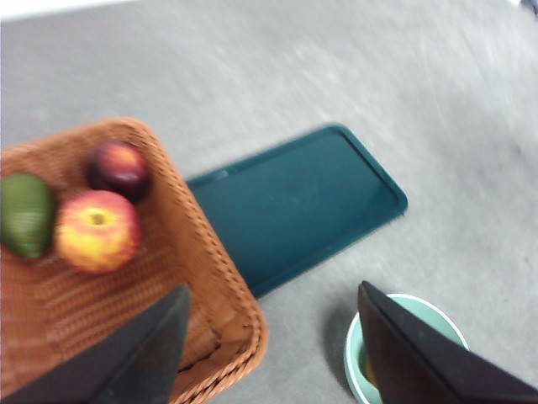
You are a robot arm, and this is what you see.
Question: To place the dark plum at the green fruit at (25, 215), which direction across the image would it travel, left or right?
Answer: Left.

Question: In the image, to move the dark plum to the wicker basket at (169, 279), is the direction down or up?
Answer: Down.

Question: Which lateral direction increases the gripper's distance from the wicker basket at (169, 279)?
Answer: Right.

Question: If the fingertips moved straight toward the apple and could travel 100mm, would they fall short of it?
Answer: Yep.

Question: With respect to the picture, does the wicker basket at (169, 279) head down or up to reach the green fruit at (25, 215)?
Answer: Up.

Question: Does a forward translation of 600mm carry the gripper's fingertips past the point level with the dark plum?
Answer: Yep.

